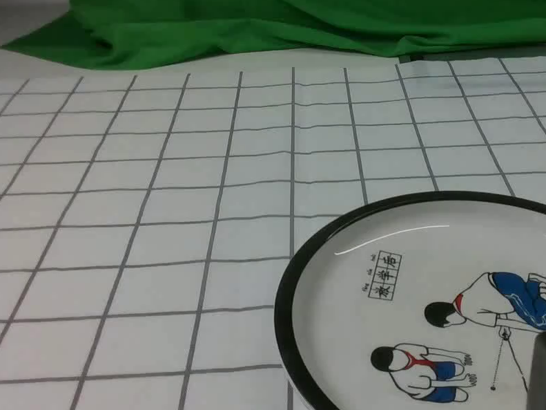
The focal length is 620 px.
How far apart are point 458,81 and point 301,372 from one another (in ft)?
1.175

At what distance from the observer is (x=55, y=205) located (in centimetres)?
41.9

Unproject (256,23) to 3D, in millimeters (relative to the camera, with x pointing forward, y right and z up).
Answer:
(618, -15, 177)

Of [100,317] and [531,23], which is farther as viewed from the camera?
[531,23]

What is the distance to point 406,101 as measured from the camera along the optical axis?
506 mm

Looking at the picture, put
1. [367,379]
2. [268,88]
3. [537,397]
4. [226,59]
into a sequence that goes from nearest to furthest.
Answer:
[537,397], [367,379], [268,88], [226,59]

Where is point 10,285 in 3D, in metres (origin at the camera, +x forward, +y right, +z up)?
(0.358, -0.142, -0.044)

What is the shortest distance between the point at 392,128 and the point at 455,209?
0.138 metres

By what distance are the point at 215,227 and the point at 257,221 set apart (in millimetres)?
26

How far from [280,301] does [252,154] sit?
0.588ft

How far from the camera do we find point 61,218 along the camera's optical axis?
405 mm

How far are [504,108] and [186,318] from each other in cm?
31.1

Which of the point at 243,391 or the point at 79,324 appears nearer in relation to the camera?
the point at 243,391

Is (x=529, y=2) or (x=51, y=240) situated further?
(x=529, y=2)

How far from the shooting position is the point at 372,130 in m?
0.470

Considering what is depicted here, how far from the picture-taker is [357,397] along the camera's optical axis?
263mm

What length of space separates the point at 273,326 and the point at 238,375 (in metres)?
0.033

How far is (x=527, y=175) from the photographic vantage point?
0.405 metres

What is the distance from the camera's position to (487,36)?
580mm

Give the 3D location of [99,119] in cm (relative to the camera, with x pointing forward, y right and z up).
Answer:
(51.6, -13.7, 6.8)

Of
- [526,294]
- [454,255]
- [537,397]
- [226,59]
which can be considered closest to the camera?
[537,397]

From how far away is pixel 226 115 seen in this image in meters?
0.506

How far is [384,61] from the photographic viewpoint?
0.575 meters
